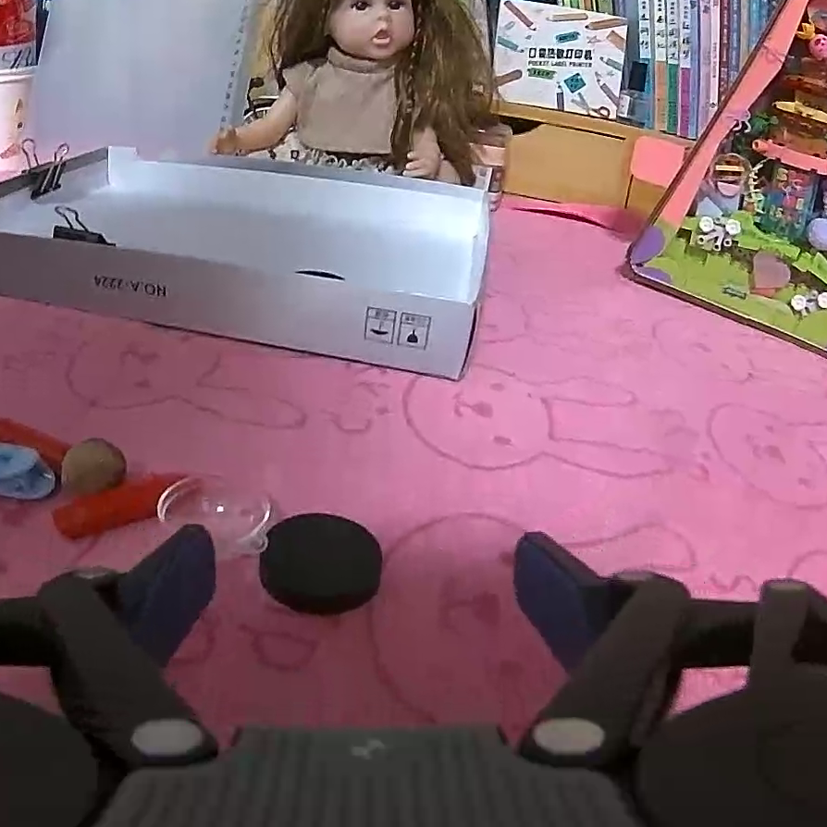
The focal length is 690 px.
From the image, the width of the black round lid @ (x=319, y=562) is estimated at 33 mm.
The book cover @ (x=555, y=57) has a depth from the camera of 559 mm.
